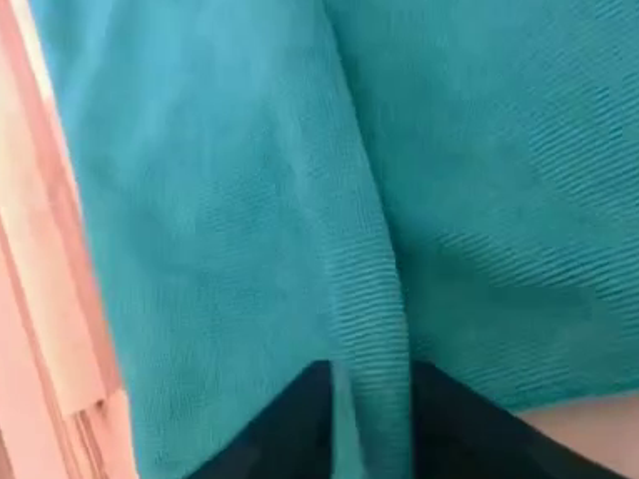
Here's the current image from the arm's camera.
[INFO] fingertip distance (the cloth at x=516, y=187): 2 inches
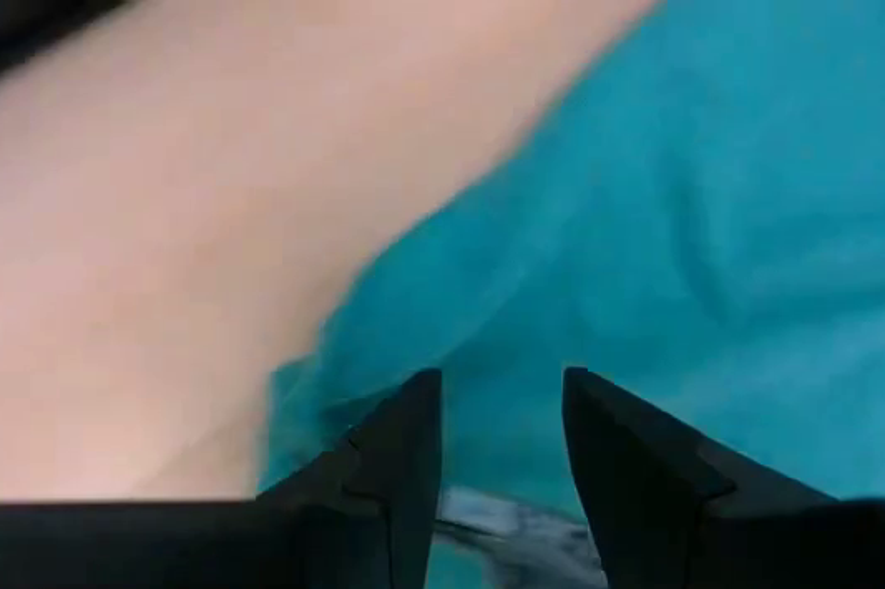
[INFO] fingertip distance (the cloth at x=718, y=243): 4 inches
